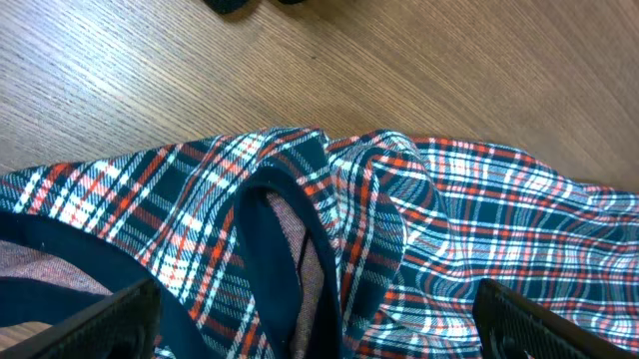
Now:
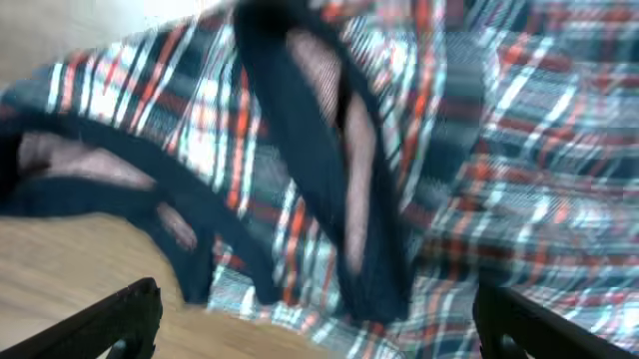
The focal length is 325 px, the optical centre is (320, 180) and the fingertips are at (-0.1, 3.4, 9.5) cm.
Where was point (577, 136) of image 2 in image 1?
[449, 271]
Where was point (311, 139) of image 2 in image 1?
[276, 279]
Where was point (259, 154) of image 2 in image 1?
[225, 280]
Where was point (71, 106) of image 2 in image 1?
[42, 210]
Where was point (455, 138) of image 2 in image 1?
[378, 280]
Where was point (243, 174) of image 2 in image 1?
[207, 294]
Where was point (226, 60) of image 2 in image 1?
[212, 204]
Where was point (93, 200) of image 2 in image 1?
[37, 307]
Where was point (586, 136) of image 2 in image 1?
[454, 271]
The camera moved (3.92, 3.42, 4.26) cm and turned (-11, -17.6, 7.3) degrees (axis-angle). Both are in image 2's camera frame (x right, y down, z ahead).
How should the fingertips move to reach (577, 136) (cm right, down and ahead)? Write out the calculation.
In image 1: (449, 271)
Lens distortion: small
With the camera's turn undone = (449, 271) rotated by (11, 17.6, -7.3) degrees = (587, 191)
Parallax in y = 191 − 136 = 55 px
Pixels from centre = 191 − 180 = 11 px
Depth = (focal length × move down − pixels from centre × move ahead) / parallax = (325 × 3.42 − 11 × 4.26) / 55 = (1111.5 − 46.86) / 55 = 1064.64 / 55 = 19.4 cm
Right of the camera ≈ 15.6 cm
Down from the camera ≈ -2.7 cm
Offset = (right, down, depth) − fingertips = (15.6, -2.7, 19.4) − (-0.1, 3.4, 9.5) = (15.7, -6.1, 9.9) cm
Is that point where the fingertips would close? no
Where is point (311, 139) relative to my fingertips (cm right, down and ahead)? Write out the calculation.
In image 1: (276, 279)
Lens distortion: small
With the camera's turn undone = (276, 279) rotated by (11, 17.6, -7.3) degrees = (385, 213)
Parallax in x = 385 − 311 = 74 px
Pixels from centre = 385 − 320 = 65 px
Depth = (focal length × move right − pixels from centre × move ahead) / parallax = (325 × 3.92 − 65 × 4.26) / 74 = (1274 − 276.9) / 74 = 997.1 / 74 = 13.5 cm
Right of the camera = (x − centre x) × depth / focal length = (311 − 320) × 13.5 / 325 = -0.4 cm
Down from the camera = (y − centre y) × depth / focal length = (139 − 180) × 13.5 / 325 = -1.7 cm
Offset = (right, down, depth) − fingertips = (-0.4, -1.7, 13.5) − (-0.1, 3.4, 9.5) = (-0.3, -5.1, 4.0) cm
Is that point where the fingertips would close? no
